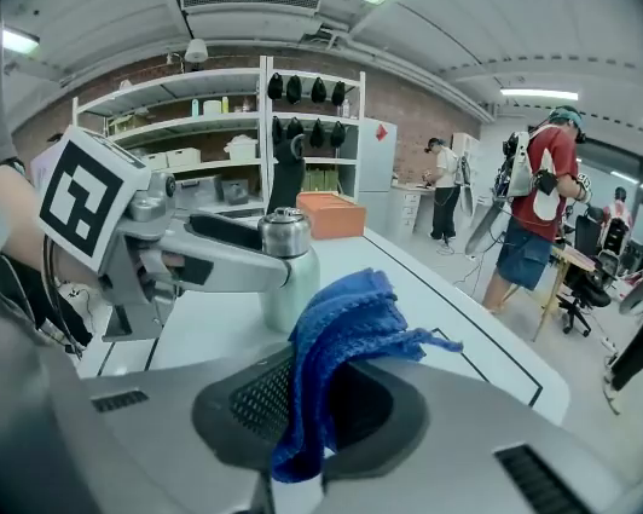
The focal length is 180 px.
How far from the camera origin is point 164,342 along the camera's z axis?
7.08 inches

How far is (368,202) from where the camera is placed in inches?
87.12

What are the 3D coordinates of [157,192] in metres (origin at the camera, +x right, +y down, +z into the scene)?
(-0.136, -0.053, 0.116)

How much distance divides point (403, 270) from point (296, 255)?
0.260 m

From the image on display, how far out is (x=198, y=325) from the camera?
0.704ft

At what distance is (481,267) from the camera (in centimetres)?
195.6

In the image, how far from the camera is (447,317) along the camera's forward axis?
23.4 cm

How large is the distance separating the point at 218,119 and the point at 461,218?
3.721 m

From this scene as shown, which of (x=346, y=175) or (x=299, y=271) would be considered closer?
(x=299, y=271)

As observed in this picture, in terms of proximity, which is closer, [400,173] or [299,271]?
[299,271]

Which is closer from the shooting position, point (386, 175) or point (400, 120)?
point (386, 175)

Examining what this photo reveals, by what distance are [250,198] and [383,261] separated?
184.7 cm

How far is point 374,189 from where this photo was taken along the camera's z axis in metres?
2.158

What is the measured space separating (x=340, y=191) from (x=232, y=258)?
231.3 centimetres

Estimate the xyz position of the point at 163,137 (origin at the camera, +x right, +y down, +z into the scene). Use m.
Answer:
(-1.773, -1.344, 1.430)

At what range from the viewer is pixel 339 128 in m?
1.574

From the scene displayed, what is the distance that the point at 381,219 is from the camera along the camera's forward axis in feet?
7.972
